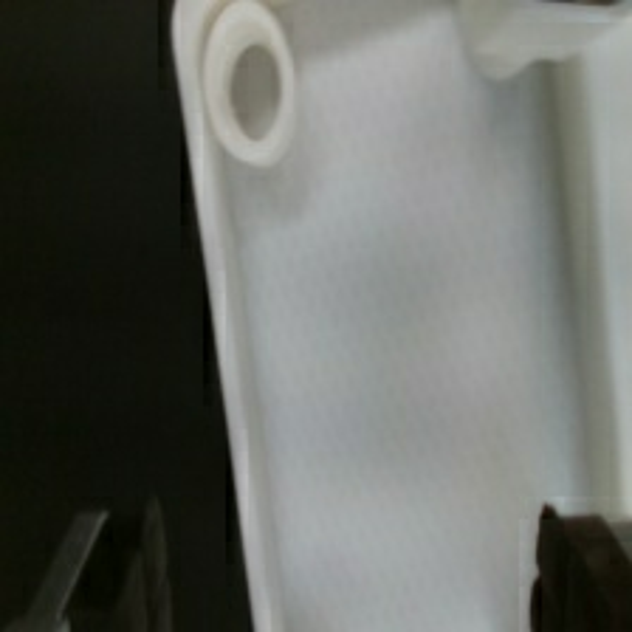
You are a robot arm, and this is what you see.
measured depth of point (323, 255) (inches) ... 8
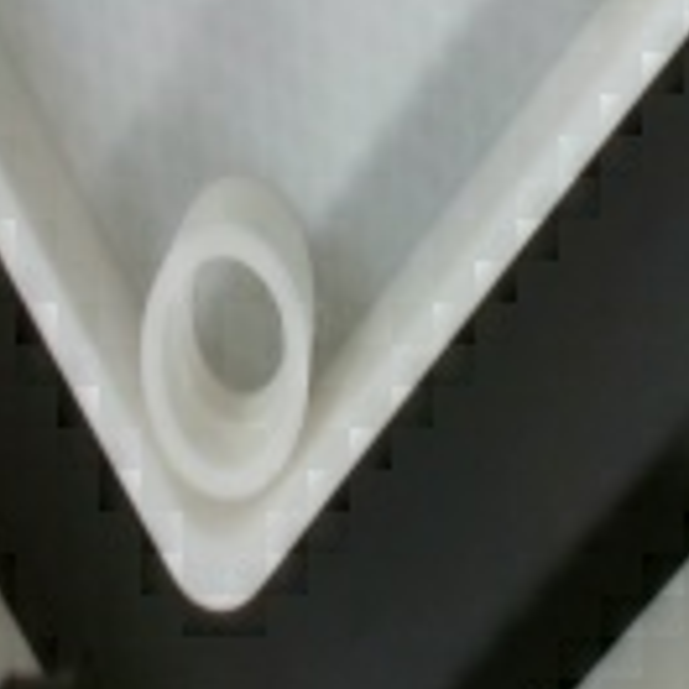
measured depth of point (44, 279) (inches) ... 7
